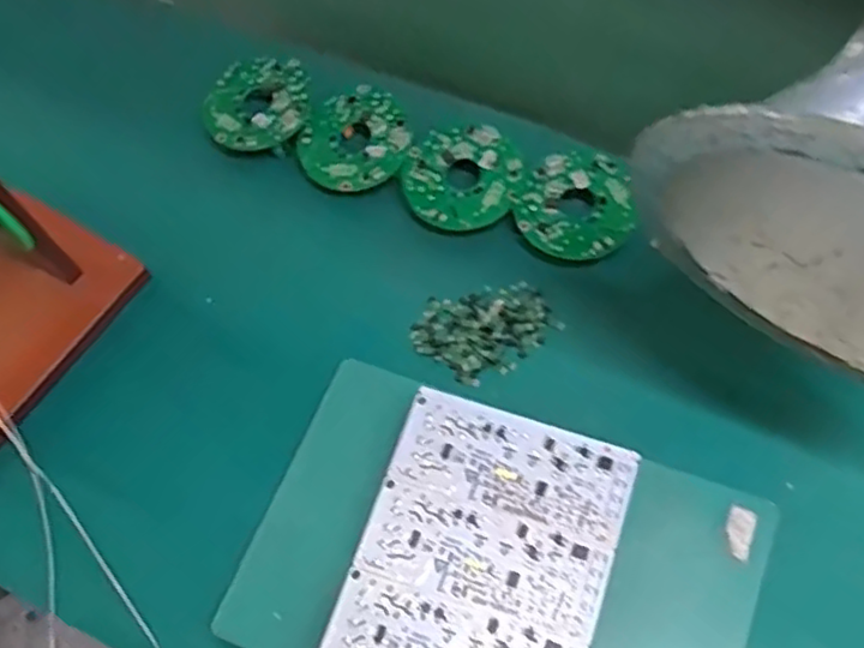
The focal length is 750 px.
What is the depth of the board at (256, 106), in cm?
43.0
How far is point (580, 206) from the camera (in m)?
0.393
